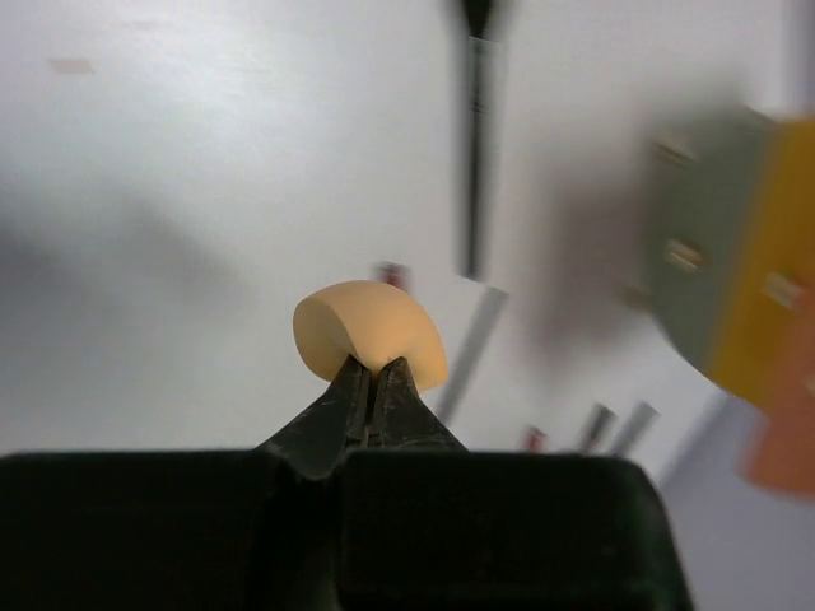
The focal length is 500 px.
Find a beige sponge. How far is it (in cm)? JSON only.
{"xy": [366, 318], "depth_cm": 13.6}
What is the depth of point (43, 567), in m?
0.030
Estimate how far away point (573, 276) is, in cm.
42.0
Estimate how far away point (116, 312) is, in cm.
23.4
